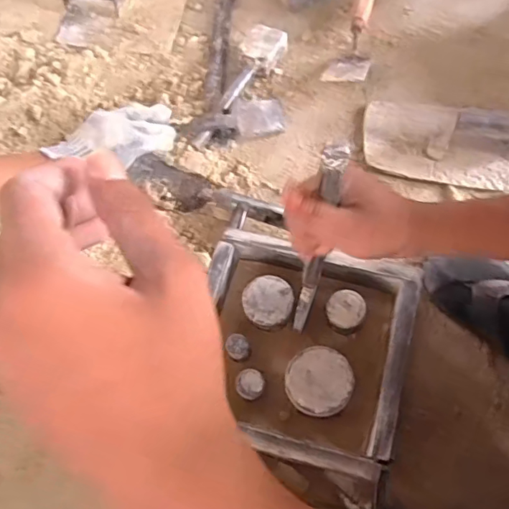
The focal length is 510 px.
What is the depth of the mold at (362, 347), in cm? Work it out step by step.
Edge pixels: (338, 259), (336, 472)
Actual size: about 24.9 cm
Size in pixels = sqrt((338 - 336)^2 + (472 - 259)^2) = 213 px
Distance from the camera = focal length * actual size / size in pixels = 510 * 24.9 / 213 = 59.6 cm
